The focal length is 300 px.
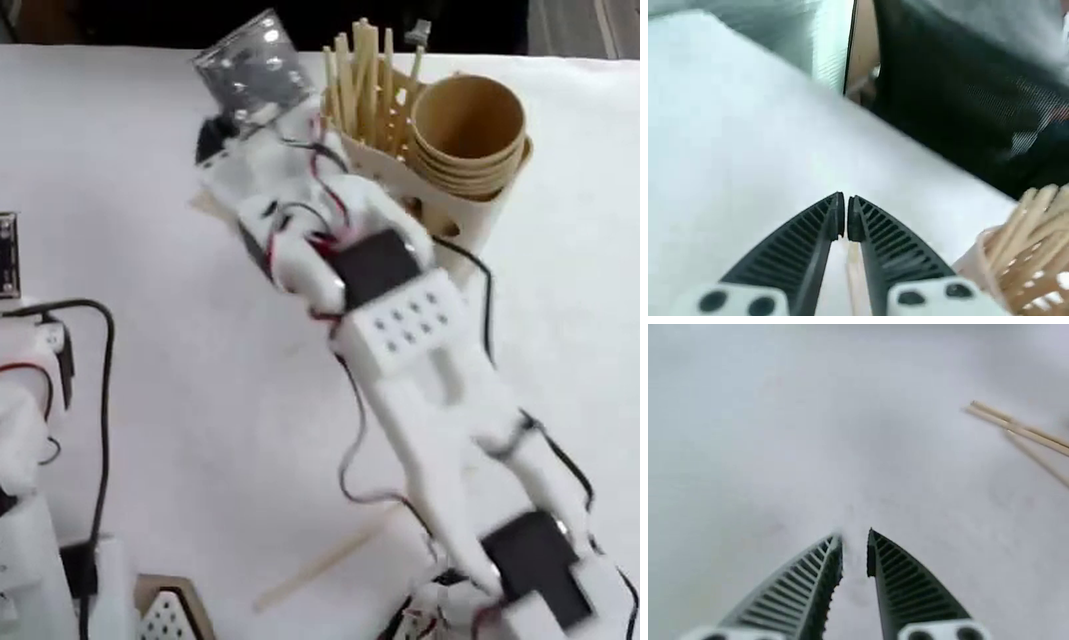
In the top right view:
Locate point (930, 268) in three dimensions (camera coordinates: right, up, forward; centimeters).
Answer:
(2.0, -3.3, 9.0)

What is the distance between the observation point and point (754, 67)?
0.50 meters

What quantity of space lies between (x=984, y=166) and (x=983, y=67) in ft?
0.67

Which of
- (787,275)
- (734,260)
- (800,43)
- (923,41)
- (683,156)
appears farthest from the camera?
(800,43)

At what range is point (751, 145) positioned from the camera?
1.281 ft

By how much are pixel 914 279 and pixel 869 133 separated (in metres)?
0.37

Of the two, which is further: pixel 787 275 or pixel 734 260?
pixel 734 260

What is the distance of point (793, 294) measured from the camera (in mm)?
80

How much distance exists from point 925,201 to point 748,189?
0.715 feet

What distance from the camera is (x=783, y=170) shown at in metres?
0.37

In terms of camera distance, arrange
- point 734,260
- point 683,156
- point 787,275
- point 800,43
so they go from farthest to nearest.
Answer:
1. point 800,43
2. point 683,156
3. point 734,260
4. point 787,275

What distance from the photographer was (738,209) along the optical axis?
32.9cm

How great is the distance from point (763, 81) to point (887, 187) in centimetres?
26.7

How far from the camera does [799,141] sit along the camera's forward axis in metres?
0.41

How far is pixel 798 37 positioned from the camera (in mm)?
903

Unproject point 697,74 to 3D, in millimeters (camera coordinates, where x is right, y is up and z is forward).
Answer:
(-258, 130, 461)

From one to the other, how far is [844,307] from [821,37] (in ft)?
2.89

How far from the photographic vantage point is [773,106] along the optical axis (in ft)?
1.46

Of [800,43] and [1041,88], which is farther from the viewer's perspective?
[800,43]

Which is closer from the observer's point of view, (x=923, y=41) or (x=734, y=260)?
(x=734, y=260)

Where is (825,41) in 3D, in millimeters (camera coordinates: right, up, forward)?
(-129, 392, 996)

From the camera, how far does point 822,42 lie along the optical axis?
98.9 cm

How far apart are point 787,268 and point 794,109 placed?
0.39m
